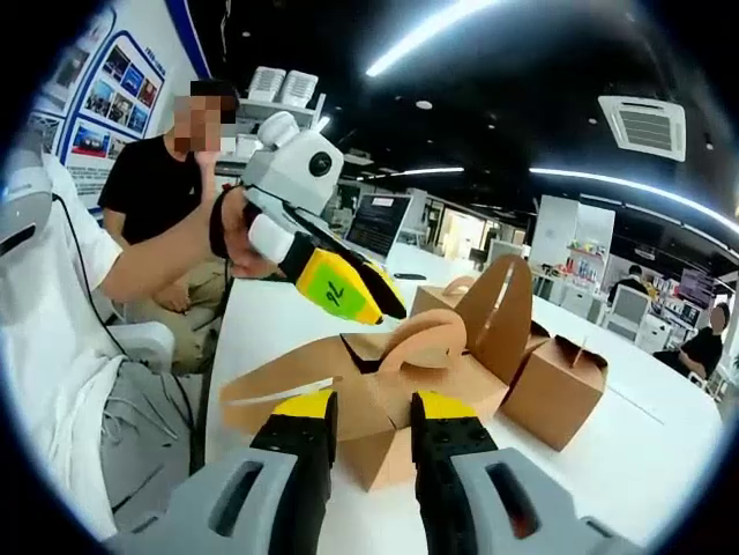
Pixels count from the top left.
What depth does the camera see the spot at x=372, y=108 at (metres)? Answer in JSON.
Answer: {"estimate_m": 3.152}
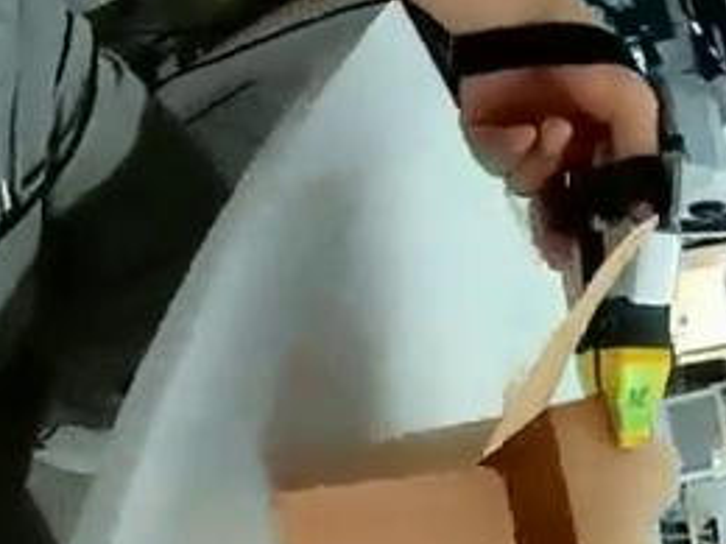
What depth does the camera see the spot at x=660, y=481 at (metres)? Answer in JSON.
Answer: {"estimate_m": 0.240}
